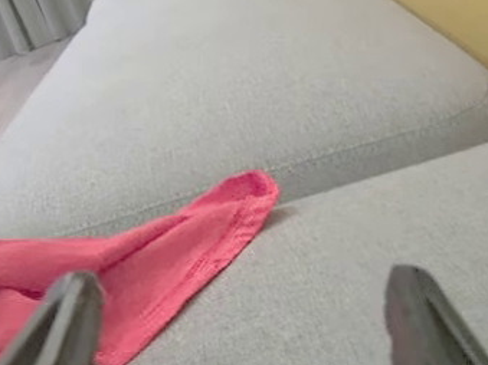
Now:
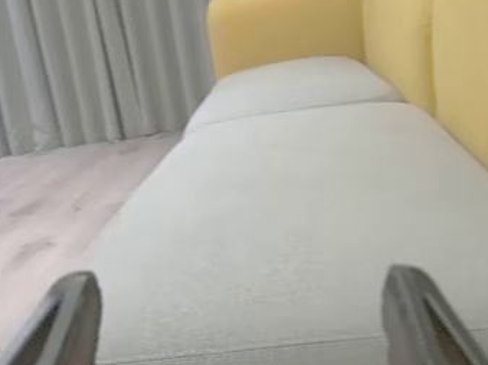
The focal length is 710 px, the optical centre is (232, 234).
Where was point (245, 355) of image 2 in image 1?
[159, 211]
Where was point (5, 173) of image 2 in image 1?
out of view
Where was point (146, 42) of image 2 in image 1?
out of view
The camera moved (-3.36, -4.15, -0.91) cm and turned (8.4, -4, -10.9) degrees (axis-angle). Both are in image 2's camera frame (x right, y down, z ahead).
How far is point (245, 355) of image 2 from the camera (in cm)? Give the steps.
In image 1: (159, 211)
Lens distortion: small
Without the rotation = (159, 211) rotated by (-8.4, 4, 10.9) degrees = (204, 306)
Parallax in y = 306 - 355 = -49 px
Pixels from centre = 306 - 234 = 72 px
Depth = (focal length * move down - pixels from centre * move ahead) / parallax = (710 * (-4.15) - 72 * (-0.91)) / (-49) = (-2946.5 - (-65.52)) / (-49) = -2880.98 / (-49) = 58.8 cm
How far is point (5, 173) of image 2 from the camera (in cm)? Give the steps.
In image 1: out of view, so can't triangulate
Estimated depth ≈ 331.3 cm
